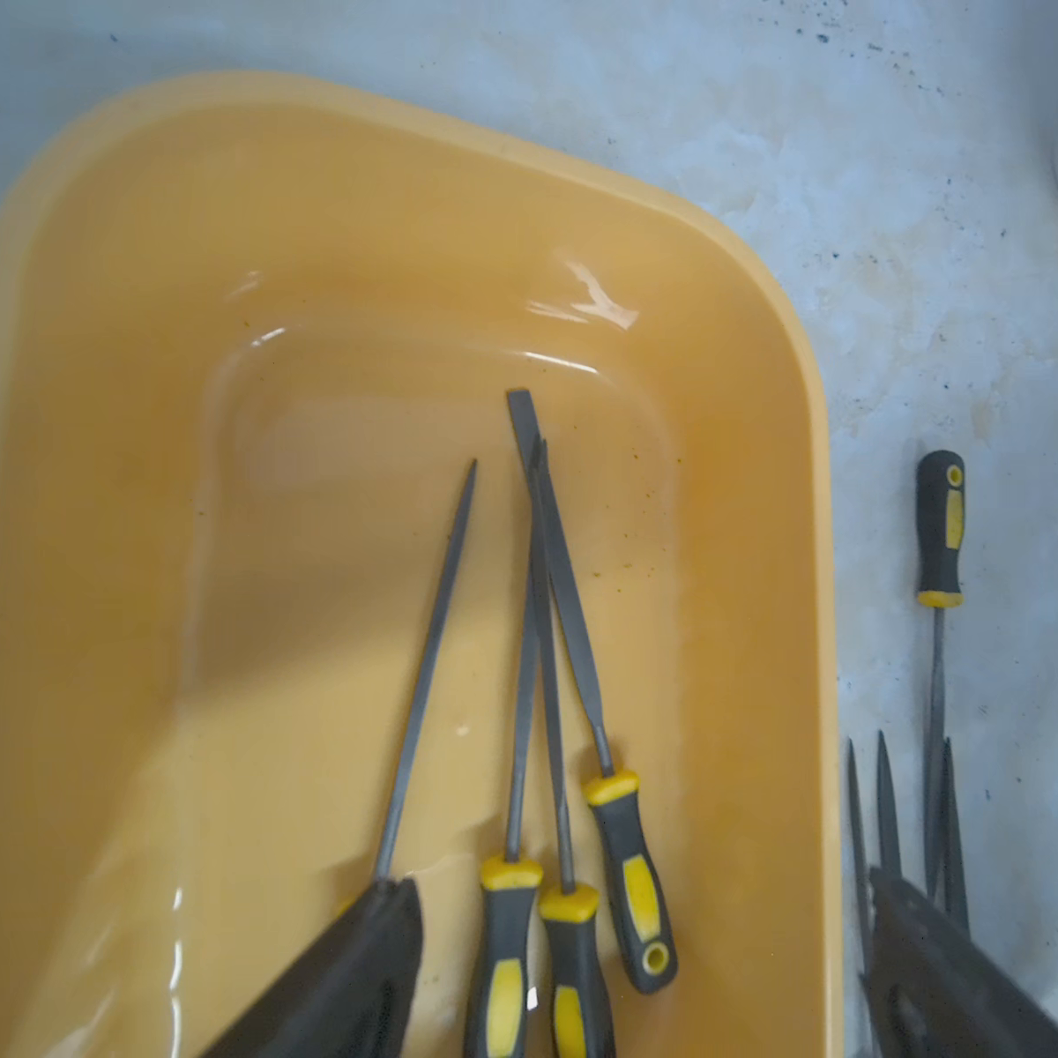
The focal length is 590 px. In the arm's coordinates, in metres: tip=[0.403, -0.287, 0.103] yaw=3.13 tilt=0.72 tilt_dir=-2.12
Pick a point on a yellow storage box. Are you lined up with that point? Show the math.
Yellow storage box: pixel (30, 230)
Spot straight below the gripper: (502, 777)
Offset right in the picture ~ -0.089 m
Offset up in the picture ~ 0.097 m
Picture right, in the arm's axes = (cos(yaw), sin(yaw)) = (cos(3.13), sin(3.13)) = (-1.000, 0.012)
Picture up, in the arm's axes = (-sin(yaw), cos(yaw)) = (-0.012, -1.000)
Move = offset right * picture right + offset up * picture up = -0.089 * (-1.000, 0.012) + 0.097 * (-0.012, -1.000) = (0.088, -0.098) m
Target = tip + move = (0.403, -0.287) + (0.088, -0.098) = (0.491, -0.385) m
Distance to move = sqrt(0.088**2 + (-0.098)**2) = 0.132 m
Lined up (within 0.02 m)? 0.132 >= 0.02, so no
